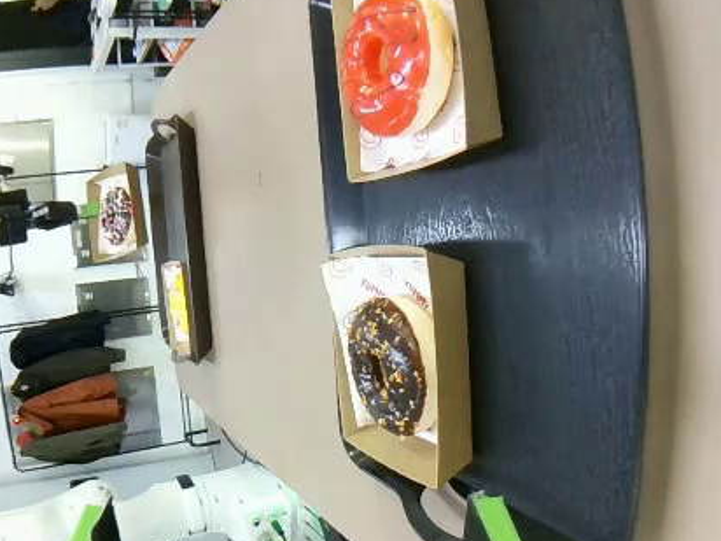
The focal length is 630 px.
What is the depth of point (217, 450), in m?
4.642
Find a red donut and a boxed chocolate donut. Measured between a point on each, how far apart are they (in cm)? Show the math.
Red donut: at (394, 65), depth ≈ 34.0 cm
Boxed chocolate donut: at (399, 302), depth ≈ 39.5 cm
Offset in the image plane ≈ 13.5 cm
Depth offset = 39.5 - 34.0 = 5.5 cm
Straight-line distance = √(offset in the image plane² + depth offset²) = √(13.5² + 5.5²) = 14.6 cm
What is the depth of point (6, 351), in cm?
415.6
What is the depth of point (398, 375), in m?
0.401
